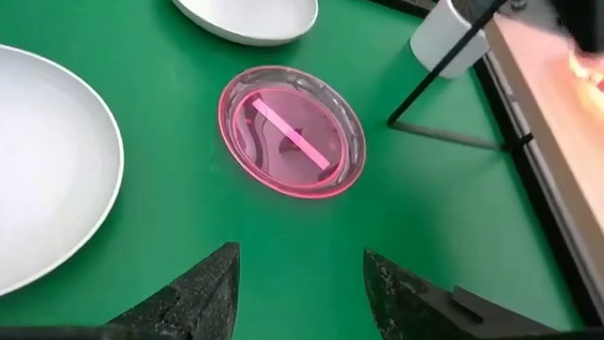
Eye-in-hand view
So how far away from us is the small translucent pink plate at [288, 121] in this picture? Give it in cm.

It's 35.3 cm away.

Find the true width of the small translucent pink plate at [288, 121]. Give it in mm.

About 154 mm across.

